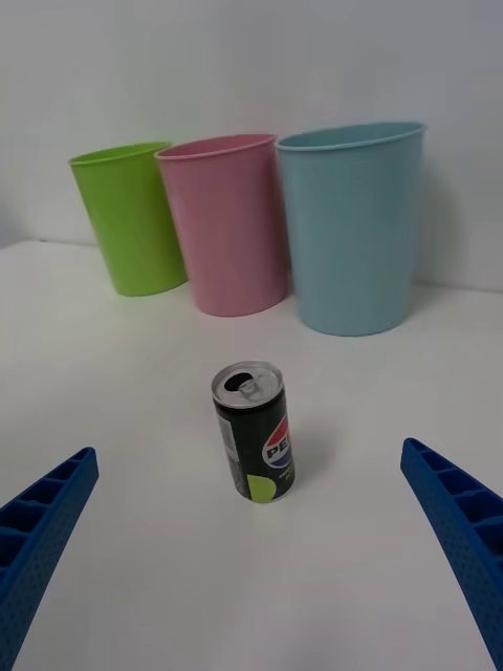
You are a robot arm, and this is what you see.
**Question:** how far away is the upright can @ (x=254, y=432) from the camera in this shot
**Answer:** 28.5 centimetres

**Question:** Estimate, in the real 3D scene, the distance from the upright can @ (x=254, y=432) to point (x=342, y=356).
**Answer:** 22.2 centimetres

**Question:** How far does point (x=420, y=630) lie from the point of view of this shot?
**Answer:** 23.7 centimetres

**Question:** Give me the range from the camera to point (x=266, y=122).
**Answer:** 59.9 centimetres

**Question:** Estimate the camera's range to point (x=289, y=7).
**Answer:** 51.1 centimetres

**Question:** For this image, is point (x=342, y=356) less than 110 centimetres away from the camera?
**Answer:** yes

